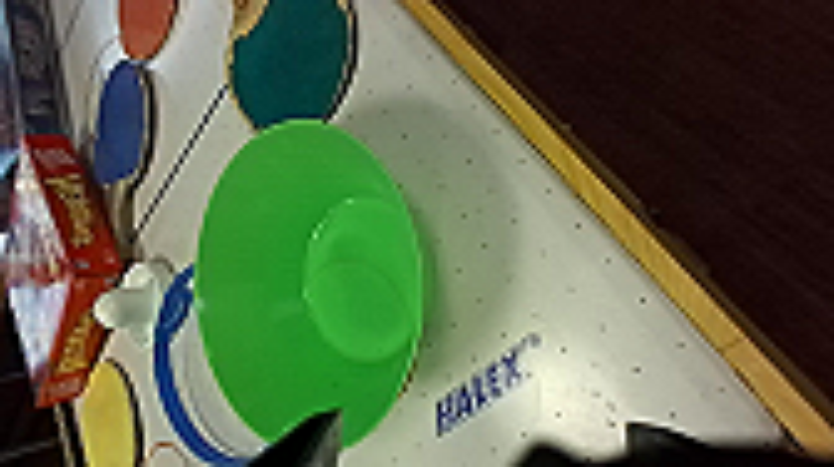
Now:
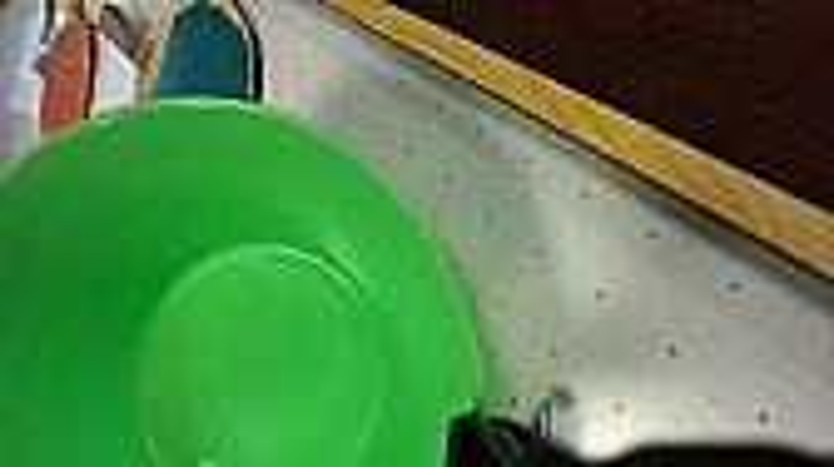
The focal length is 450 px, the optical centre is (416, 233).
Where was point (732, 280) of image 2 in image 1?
[641, 295]
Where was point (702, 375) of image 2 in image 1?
[613, 343]
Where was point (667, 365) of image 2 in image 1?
[596, 334]
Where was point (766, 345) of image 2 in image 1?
[649, 335]
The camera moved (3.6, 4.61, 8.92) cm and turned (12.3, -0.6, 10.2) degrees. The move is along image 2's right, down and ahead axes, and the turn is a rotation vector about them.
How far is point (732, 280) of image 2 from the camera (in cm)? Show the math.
In image 1: (641, 295)
Lens distortion: small
Without the rotation = (641, 295) rotated by (-12.3, 0.6, -10.2) degrees = (674, 354)
Parallax in y = 354 − 280 = 74 px
Pixels from centre = 354 − 233 = 121 px
Depth = (focal length × move down − pixels from centre × move ahead) ÷ parallax = (450 × 4.61 − 121 × 8.92) ÷ 74 = (2074.5 − 1079.32) ÷ 74 = 995.18 ÷ 74 = 13.4 cm
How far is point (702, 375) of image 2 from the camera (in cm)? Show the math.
In image 1: (613, 343)
Lens distortion: small
Without the rotation = (613, 343) rotated by (-12.3, 0.6, -10.2) degrees = (660, 412)
Parallax in x = 660 − 702 = -42 px
Pixels from centre = 660 − 416 = 244 px
Depth = (focal length × move right − pixels from centre × move ahead) ÷ parallax = (450 × 3.6 − 244 × 8.92) ÷ (-42) = (1620 − 2176.48) ÷ (-42) = -556.48 ÷ (-42) = 13.2 cm
